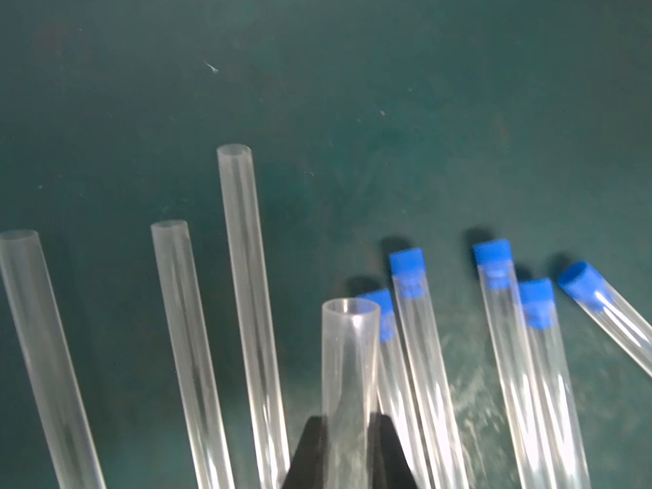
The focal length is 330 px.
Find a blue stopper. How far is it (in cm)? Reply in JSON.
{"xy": [535, 290], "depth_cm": 14.8}
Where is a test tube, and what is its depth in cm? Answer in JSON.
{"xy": [16, 245], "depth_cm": 14.8}
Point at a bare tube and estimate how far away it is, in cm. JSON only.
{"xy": [346, 422], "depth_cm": 9.1}
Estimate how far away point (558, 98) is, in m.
0.16
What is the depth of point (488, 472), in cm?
14.9
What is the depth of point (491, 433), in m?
0.15
